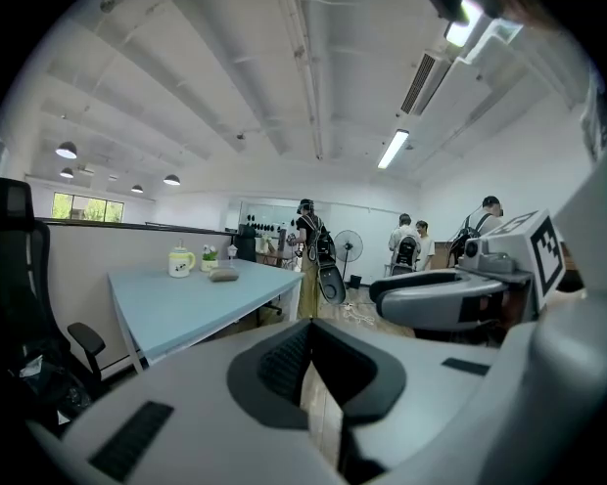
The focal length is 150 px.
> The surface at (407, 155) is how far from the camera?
105.6 in
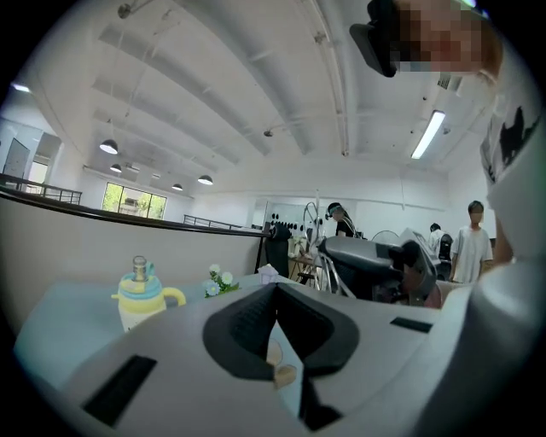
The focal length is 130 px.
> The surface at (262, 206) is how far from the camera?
208.4 in
